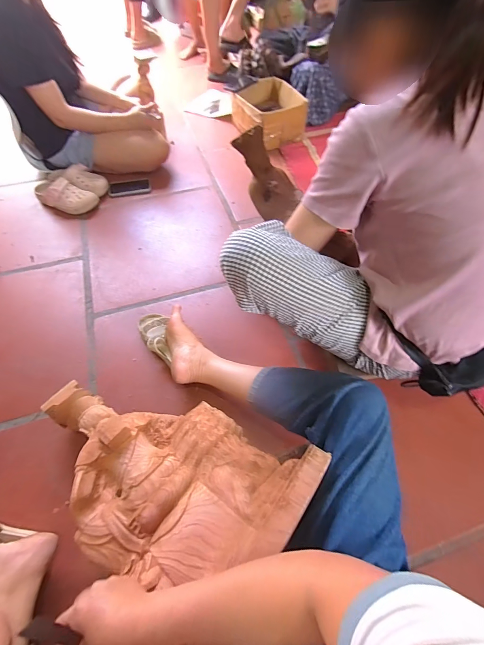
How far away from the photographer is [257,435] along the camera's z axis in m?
0.695

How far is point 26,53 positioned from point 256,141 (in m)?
0.899

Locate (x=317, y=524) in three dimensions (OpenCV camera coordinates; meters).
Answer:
(0.107, 0.288, 0.446)

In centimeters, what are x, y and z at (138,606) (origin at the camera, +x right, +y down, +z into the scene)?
(-11.3, 31.1, 34.3)

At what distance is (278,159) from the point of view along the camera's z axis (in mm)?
1314

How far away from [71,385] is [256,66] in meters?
1.532

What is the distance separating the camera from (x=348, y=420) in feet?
1.665

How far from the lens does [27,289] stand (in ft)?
3.172

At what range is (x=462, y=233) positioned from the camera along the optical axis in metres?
0.422

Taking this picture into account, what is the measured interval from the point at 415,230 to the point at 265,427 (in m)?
0.478

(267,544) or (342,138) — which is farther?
(342,138)

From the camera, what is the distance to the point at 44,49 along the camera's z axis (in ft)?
3.539

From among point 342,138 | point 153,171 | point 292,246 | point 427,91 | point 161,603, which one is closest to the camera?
point 161,603

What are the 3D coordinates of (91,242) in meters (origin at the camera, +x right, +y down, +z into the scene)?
(-0.513, -0.274, 1.078)

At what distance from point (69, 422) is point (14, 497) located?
18.2 centimetres

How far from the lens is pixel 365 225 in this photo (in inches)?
21.56

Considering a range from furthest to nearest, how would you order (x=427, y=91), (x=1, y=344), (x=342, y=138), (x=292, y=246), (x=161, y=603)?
(x=1, y=344) > (x=292, y=246) > (x=342, y=138) > (x=427, y=91) > (x=161, y=603)

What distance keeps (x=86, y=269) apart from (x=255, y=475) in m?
0.830

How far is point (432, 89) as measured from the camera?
0.391 m

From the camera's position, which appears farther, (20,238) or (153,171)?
(153,171)

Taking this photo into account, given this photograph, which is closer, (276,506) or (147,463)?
(276,506)

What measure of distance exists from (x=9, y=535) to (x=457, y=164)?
924 millimetres

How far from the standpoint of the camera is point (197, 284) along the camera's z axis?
97.3 centimetres
